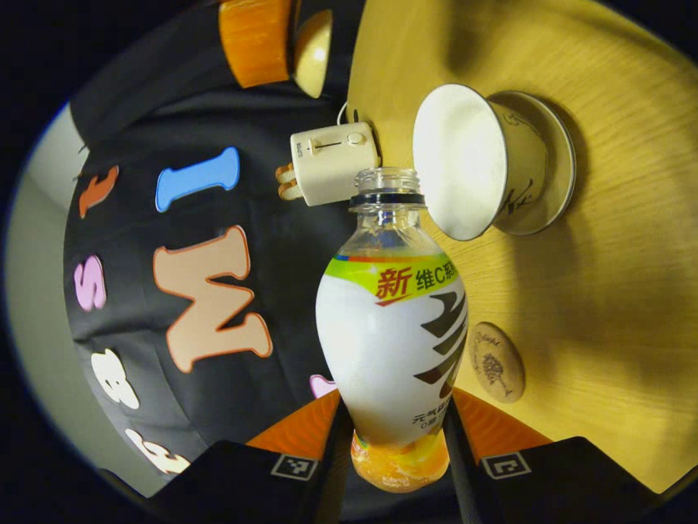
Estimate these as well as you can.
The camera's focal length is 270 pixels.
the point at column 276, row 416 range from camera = 566 millimetres
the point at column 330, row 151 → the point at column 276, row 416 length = 689 millimetres
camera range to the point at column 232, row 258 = 625 millimetres
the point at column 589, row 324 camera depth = 110 millimetres
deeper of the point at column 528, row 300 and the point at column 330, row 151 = The point at column 330, row 151
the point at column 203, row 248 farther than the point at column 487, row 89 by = 482 millimetres
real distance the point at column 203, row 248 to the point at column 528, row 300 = 696 millimetres
